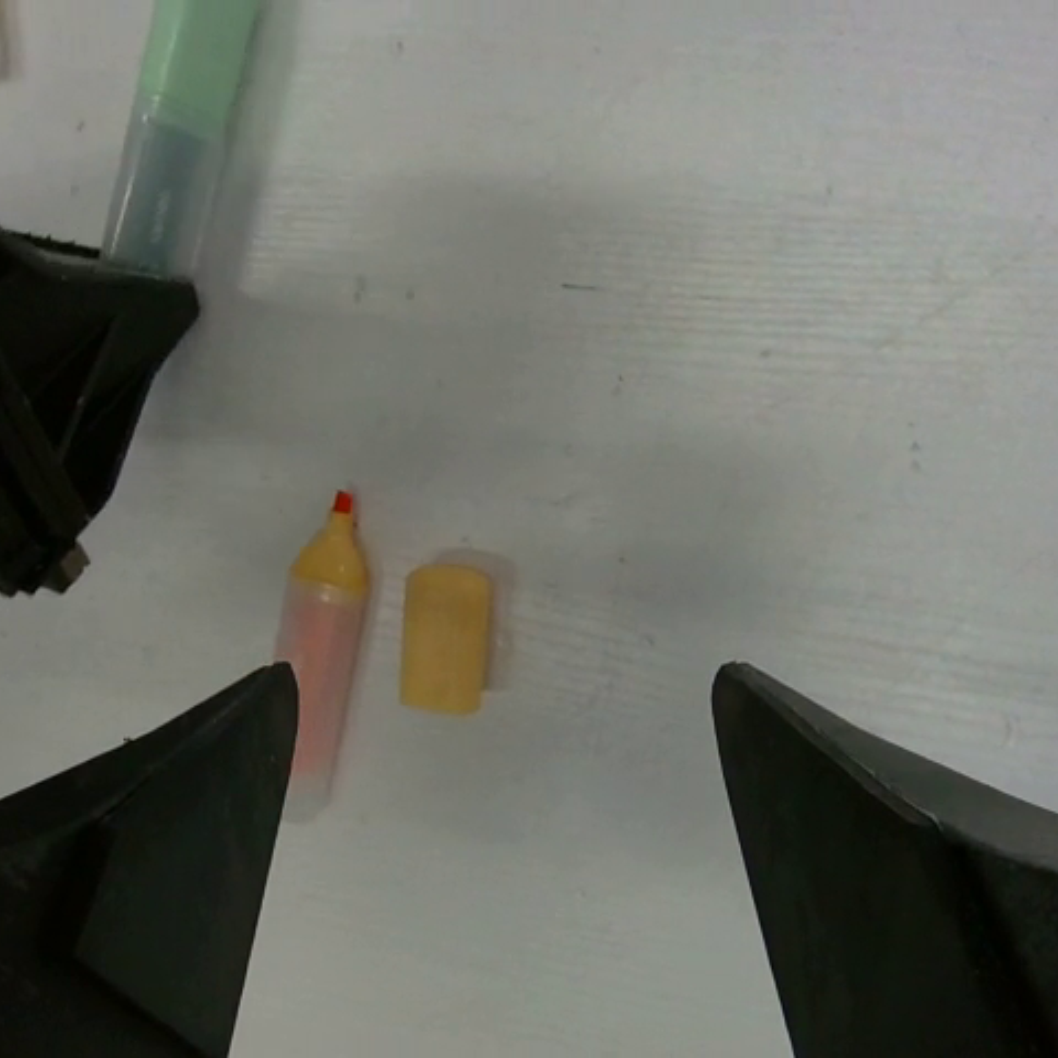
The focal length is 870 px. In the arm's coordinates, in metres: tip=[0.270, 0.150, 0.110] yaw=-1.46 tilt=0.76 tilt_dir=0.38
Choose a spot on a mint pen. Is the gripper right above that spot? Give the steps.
Mint pen: pixel (201, 38)
Going straight down, the gripper lands at: (591, 555)
Offset right in the image: about -0.106 m
Offset up in the image: about 0.141 m
Image right, in the arm's axes = (cos(yaw), sin(yaw)) = (cos(-1.46), sin(-1.46)) = (0.111, -0.994)
Image up, in the arm's axes = (-sin(yaw), cos(yaw)) = (0.994, 0.111)
Move = offset right * image right + offset up * image up = -0.106 * (0.111, -0.994) + 0.141 * (0.994, 0.111) = (0.128, 0.121) m
New position = tip + move = (0.270, 0.150) + (0.128, 0.121) = (0.398, 0.271) m
Length of the move = sqrt(0.128^2 + 0.121^2) = 0.176 m
Lined up (within 0.02 m)? 0.176 >= 0.02, so no
